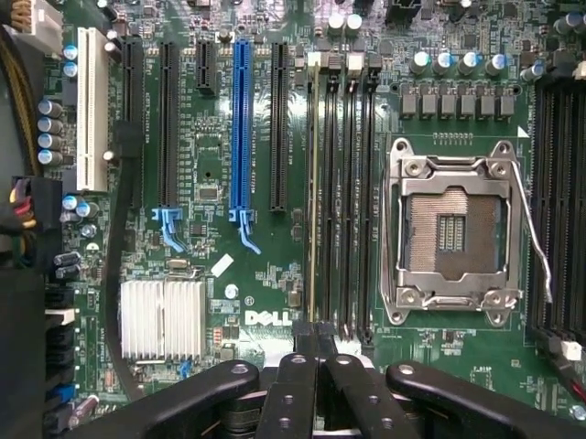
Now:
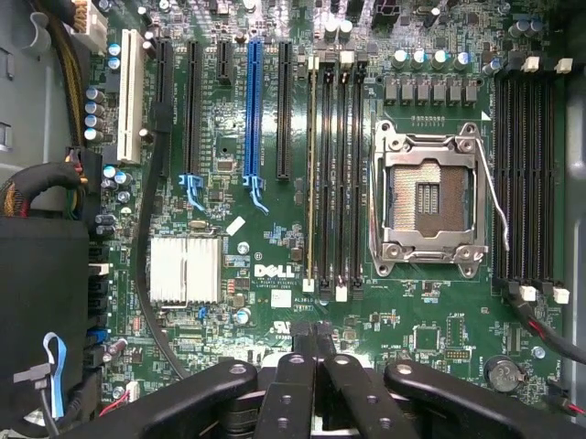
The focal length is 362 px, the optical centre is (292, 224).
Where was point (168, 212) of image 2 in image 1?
[141, 249]
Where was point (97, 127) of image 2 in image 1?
[54, 148]
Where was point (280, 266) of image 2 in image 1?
[275, 313]
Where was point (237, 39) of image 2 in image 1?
[221, 38]
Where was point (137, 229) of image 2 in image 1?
[106, 269]
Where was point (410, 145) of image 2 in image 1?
[431, 170]
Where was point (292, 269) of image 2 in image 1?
[289, 316]
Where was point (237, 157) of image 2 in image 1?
[223, 183]
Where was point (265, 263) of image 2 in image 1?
[257, 309]
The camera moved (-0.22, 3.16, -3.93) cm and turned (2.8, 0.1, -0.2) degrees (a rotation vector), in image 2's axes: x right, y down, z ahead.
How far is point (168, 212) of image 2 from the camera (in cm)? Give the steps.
Match in image 1: (141, 249)
Lens distortion: small
With the camera's turn undone = (141, 249) rotated by (-2.8, -0.1, 0.2) degrees = (139, 266)
Shift in y = 266 - 212 = 54 px
Pixels from centre = 266 - 224 = 42 px
Depth = (focal length * move down - pixels from centre * move ahead) / shift = (362 * 3.16 - 42 * (-3.93)) / 54 = (1143.92 - (-165.06)) / 54 = 1308.98 / 54 = 24.2 cm
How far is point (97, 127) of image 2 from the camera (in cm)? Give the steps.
Match in image 1: (54, 148)
Lens distortion: small
With the camera's turn undone = (54, 148) rotated by (-2.8, -0.1, 0.2) degrees = (55, 165)
Shift in x = 55 - 97 = -42 px
Pixels from centre = 55 - 292 = -237 px
Depth = (focal length * move right - pixels from centre * move ahead) / shift = (362 * (-0.22) - (-237) * (-3.93)) / (-42) = (-79.64 - 931.41) / (-42) = -1011.05 / (-42) = 24.1 cm
